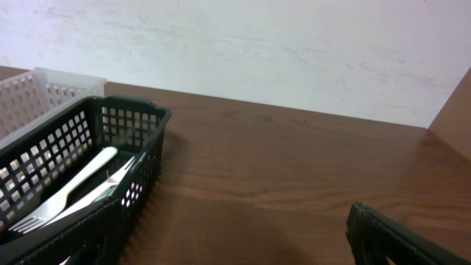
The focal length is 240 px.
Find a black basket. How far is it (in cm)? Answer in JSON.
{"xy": [118, 121], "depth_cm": 35.4}
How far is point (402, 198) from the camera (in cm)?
38.1
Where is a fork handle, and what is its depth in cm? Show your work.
Position in the image: (108, 152)
Edges: (65, 193), (114, 147)
Size in the image = sqrt((114 - 65)^2 + (193 - 147)^2) = 67 px
Physical size: about 9.6 cm
Depth = focal length * physical size / size in the image = 240 * 9.6 / 67 = 34.4 cm
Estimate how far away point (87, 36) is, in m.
0.54
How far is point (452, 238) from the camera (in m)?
0.32
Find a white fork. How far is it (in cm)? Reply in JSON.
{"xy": [49, 209], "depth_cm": 26.3}
